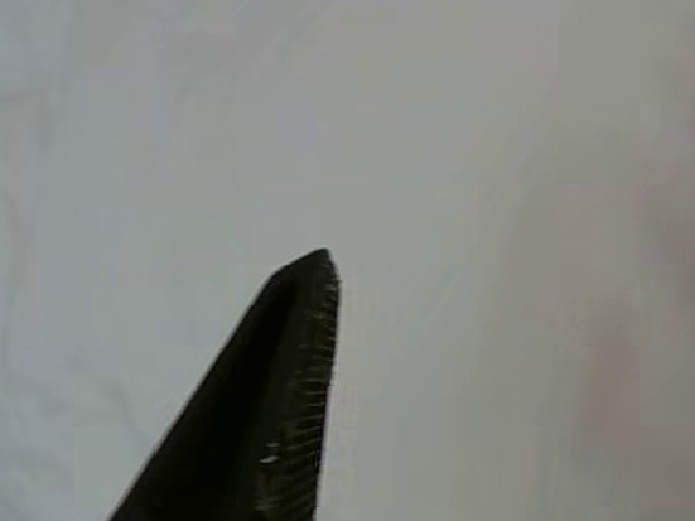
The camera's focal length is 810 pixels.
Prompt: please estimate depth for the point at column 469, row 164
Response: 28 centimetres

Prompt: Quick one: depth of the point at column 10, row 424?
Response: 53 centimetres

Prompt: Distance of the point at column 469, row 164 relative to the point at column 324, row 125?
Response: 7 centimetres

